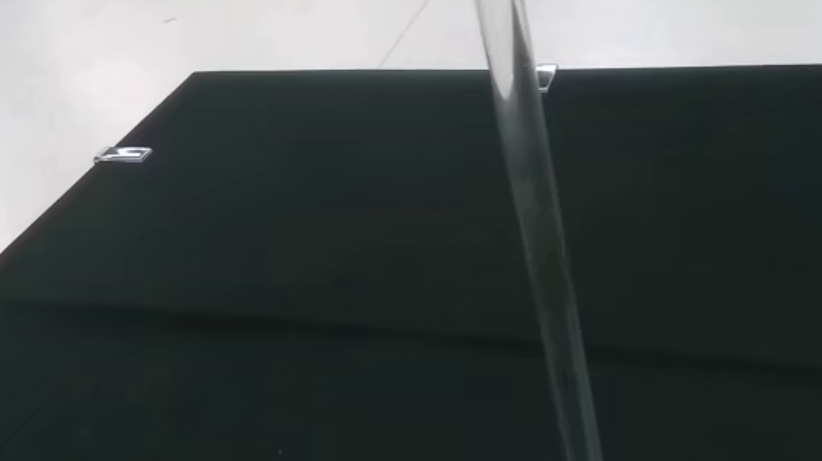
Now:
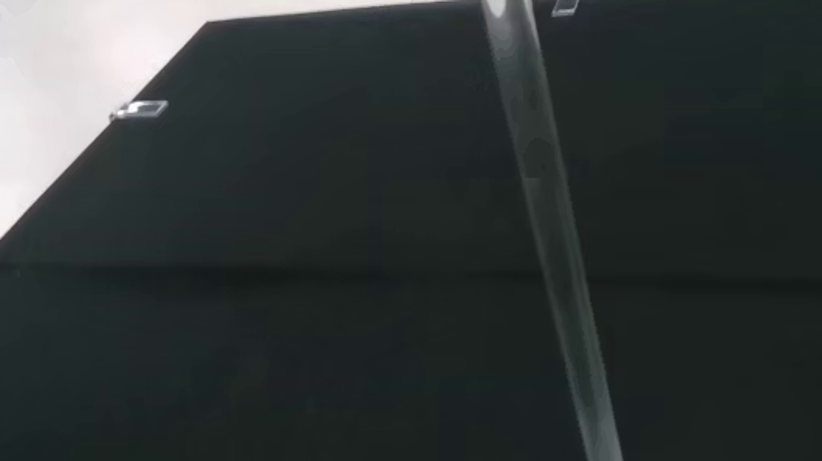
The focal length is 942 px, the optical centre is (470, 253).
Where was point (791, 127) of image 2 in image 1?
[742, 216]
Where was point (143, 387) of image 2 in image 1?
[116, 428]
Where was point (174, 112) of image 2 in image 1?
[159, 158]
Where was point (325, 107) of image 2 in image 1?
[307, 164]
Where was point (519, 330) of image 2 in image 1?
[481, 393]
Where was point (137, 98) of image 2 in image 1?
[120, 143]
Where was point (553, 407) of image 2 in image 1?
out of view
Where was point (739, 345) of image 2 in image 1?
[683, 420]
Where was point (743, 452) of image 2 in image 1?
out of view
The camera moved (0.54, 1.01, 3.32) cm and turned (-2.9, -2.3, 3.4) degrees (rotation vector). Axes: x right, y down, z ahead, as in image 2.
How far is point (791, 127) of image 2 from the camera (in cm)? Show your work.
Match in image 1: (742, 216)
Lens distortion: small
Without the rotation = (742, 216) rotated by (2.9, 2.3, -3.4) degrees = (780, 150)
Disparity in y = 150 − 127 = 23 px
Pixels from centre = 150 − 253 = -103 px
Depth = (focal length × move down − pixels from centre × move ahead) / disparity = (942 × 1.01 − (-103) × 3.32) / 23 = (951.42 − (-341.96)) / 23 = 1293.38 / 23 = 56.2 cm
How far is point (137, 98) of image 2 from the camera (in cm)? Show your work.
Match in image 1: (120, 143)
Lens distortion: small
Without the rotation = (120, 143) rotated by (2.9, 2.3, -3.4) degrees = (153, 116)
Disparity in y = 116 − 98 = 18 px
Pixels from centre = 116 − 253 = -137 px
Depth = (focal length × move down − pixels from centre × move ahead) / disparity = (942 × 1.01 − (-137) × 3.32) / 18 = (951.42 − (-454.84)) / 18 = 1406.26 / 18 = 78.1 cm
